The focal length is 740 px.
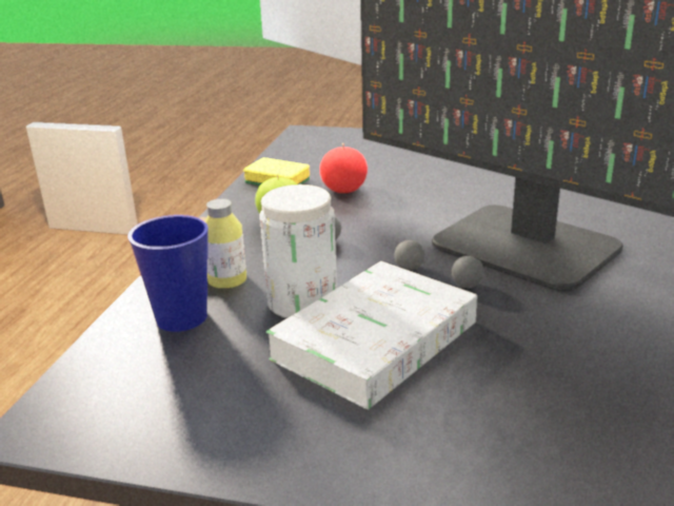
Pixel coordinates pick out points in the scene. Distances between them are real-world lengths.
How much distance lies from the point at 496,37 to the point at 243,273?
44.1 centimetres

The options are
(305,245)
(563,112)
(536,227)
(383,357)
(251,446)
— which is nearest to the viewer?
(251,446)

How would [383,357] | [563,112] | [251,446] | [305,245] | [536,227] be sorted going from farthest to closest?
1. [536,227]
2. [563,112]
3. [305,245]
4. [383,357]
5. [251,446]

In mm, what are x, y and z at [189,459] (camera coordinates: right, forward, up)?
(-134, 676, -187)

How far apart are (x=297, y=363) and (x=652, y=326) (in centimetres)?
40.5

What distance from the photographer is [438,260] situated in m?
1.00

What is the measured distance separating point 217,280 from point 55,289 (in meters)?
1.60

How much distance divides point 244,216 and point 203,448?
0.52 metres

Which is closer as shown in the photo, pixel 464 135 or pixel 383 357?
pixel 383 357

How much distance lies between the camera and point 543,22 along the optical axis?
89.2cm

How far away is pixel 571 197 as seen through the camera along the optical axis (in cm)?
117.7

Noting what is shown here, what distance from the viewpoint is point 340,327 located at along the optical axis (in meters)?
0.80

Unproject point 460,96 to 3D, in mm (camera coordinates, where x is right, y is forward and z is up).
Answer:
(168, 1010, 212)

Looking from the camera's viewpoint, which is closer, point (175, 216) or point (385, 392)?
point (385, 392)

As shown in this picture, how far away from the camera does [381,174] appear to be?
51.01 inches

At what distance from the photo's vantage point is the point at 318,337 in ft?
2.56

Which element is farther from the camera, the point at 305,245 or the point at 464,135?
the point at 464,135

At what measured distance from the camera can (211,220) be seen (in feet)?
3.04

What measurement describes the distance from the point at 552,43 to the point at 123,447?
661 mm

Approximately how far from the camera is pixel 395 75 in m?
1.07

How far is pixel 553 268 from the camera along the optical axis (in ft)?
3.12

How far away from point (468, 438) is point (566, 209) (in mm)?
558

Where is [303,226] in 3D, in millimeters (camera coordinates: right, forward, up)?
(-37, 822, 30)
